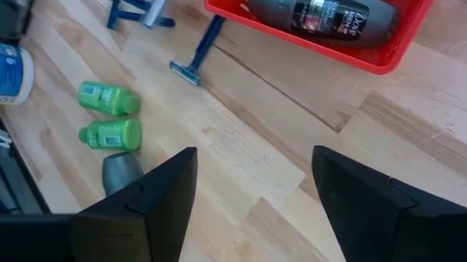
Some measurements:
Tell me how to nudge the arm so it's aiming right at the grey rounded bottle at (309, 6). I need it in centimeters. Count right and down as positive.
Answer:
(4.3, -6.5)
distance from fingertips to the green bottle at (109, 98) in centimeters?
Answer:
26.7
Advance the TCP 5.4cm along its approach direction: would it remain short of the grey rounded bottle at (309, 6)? Return a boolean.
Answer:
True
